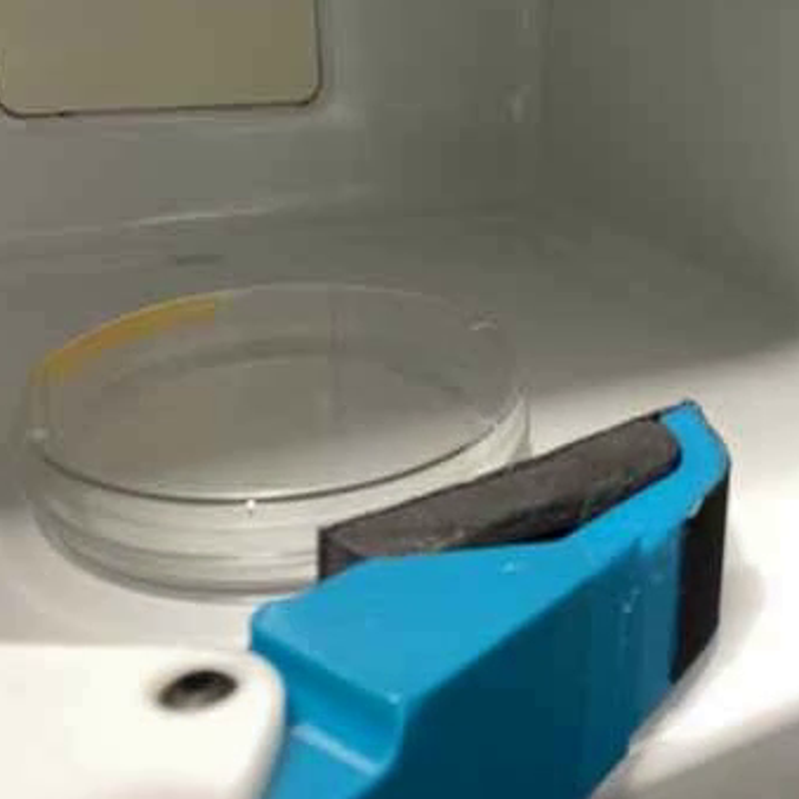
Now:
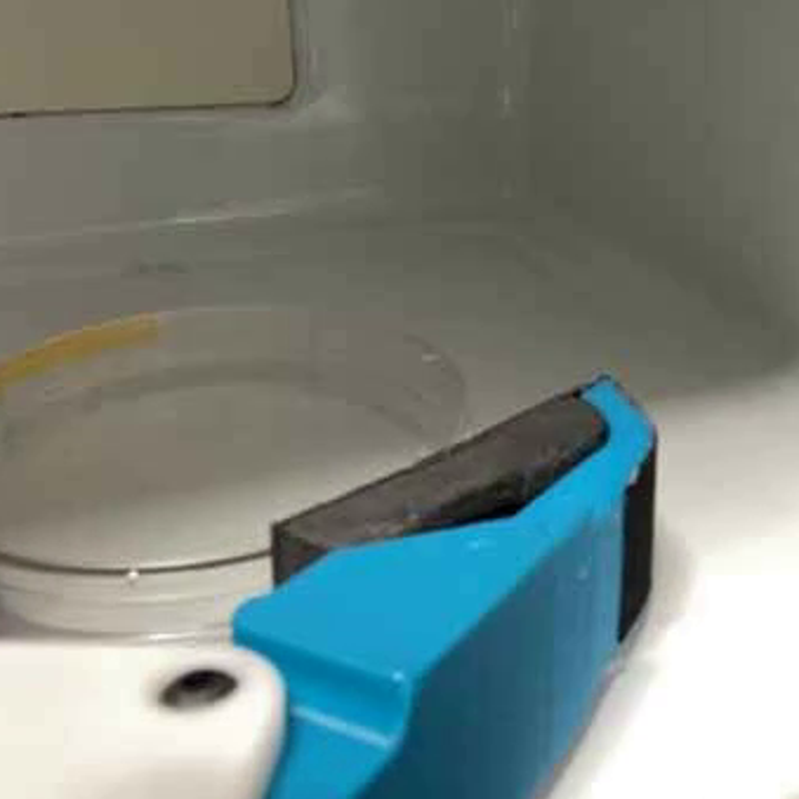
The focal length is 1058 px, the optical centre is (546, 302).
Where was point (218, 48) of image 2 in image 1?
[249, 50]
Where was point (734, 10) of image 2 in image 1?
[742, 10]
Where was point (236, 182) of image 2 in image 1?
[266, 177]
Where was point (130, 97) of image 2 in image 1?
[168, 98]
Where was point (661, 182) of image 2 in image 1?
[672, 171]
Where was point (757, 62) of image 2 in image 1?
[765, 57]
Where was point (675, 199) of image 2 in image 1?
[686, 186]
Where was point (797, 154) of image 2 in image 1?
out of view
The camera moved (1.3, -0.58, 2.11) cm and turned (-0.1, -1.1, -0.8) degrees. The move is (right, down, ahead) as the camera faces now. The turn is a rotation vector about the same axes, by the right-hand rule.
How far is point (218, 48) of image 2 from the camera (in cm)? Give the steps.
Match in image 1: (249, 50)
Lens distortion: small
Corrected for the turn = (249, 50) rotated by (0.1, 1.1, 0.8) degrees = (274, 45)
Shift in x = 274 - 218 = 56 px
Pixels from centre = 274 - 546 = -272 px
Depth = (focal length * move right - pixels from centre * move ahead) / shift = (1058 * 1.3 - (-272) * 2.11) / 56 = (1375.4 - (-573.92)) / 56 = 1949.32 / 56 = 34.8 cm
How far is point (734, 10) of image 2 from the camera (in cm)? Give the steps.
Match in image 1: (742, 10)
Lens distortion: small
Corrected for the turn = (742, 10) rotated by (0.1, 1.1, 0.8) degrees = (767, 10)
Shift in x = 767 - 734 = 33 px
Pixels from centre = 767 - 546 = 221 px
Depth = (focal length * move right - pixels from centre * move ahead) / shift = (1058 * 1.3 - 221 * 2.11) / 33 = (1375.4 - 466.31) / 33 = 909.09 / 33 = 27.5 cm
